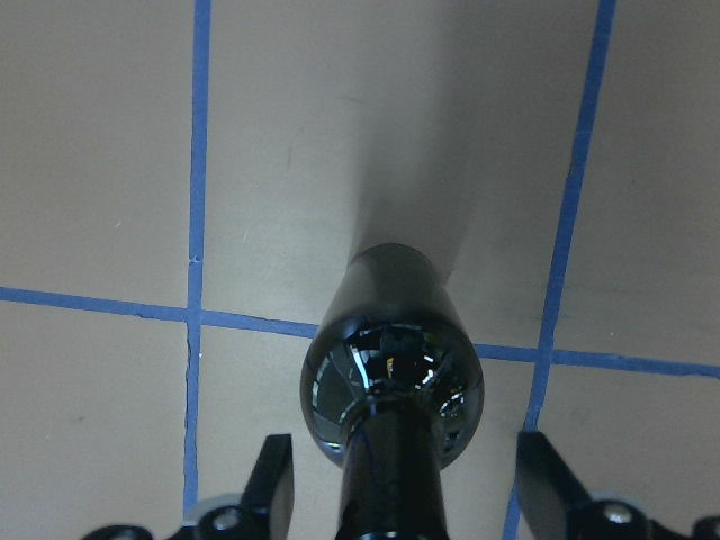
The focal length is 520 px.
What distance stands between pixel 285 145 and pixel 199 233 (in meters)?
0.08

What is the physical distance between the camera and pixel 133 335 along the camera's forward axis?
1.209ft

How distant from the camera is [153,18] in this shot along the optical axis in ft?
1.05

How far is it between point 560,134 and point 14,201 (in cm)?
36.2

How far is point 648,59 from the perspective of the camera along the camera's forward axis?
0.31 m

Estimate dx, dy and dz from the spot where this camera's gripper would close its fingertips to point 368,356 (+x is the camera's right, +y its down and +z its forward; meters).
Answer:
(-0.011, -0.027, 0.027)

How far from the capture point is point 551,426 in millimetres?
366

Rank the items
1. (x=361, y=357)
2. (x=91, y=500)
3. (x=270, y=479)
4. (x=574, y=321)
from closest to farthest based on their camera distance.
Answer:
(x=270, y=479) → (x=361, y=357) → (x=574, y=321) → (x=91, y=500)

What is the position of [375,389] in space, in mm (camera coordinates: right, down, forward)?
(4, 42, 181)

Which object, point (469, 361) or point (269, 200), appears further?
point (269, 200)

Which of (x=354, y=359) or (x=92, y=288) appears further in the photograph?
(x=92, y=288)

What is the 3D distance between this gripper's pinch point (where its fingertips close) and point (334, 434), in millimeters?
37

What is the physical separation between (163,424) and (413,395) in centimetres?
27.2

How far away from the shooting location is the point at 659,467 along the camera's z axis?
0.37 meters

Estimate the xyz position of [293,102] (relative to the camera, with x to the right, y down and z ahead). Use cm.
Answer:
(-4.5, -10.4, 32.7)

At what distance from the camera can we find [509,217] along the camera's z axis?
0.34 meters

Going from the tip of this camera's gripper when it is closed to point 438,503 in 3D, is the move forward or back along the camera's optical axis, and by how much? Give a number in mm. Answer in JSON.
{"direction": "back", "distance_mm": 32}

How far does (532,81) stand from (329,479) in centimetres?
30.7

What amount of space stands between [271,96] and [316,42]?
0.140 feet

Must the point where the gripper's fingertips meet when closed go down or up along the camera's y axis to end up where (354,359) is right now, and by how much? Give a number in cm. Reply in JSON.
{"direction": "up", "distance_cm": 2.6}

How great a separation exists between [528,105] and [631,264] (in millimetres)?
124

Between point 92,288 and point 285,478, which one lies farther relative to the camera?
point 92,288

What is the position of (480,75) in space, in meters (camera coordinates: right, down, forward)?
(0.071, -0.118, 0.317)

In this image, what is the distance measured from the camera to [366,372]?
0.608 ft

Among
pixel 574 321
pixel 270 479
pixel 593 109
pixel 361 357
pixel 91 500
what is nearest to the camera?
pixel 270 479

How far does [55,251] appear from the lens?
0.36 meters

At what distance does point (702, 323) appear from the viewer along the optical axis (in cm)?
34.4
